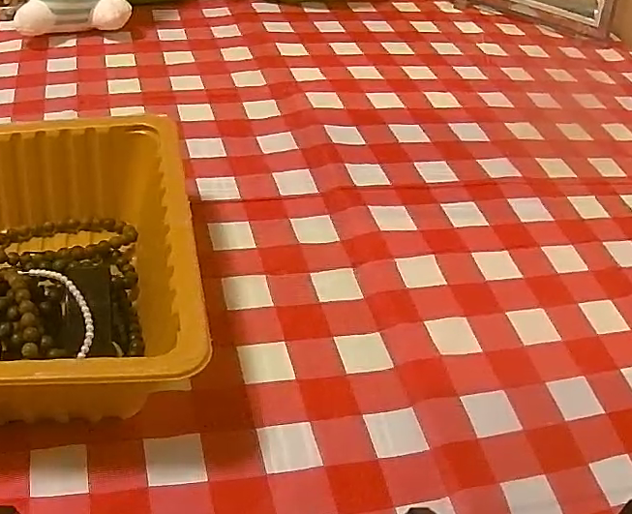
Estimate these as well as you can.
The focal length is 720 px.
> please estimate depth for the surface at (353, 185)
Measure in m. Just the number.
0.506
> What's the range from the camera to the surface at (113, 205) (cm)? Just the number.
44.0
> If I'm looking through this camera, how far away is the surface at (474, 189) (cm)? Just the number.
52.1
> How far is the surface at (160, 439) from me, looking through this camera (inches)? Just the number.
12.9
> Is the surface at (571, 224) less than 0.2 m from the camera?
no
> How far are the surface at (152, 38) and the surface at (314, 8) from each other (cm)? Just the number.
19.3
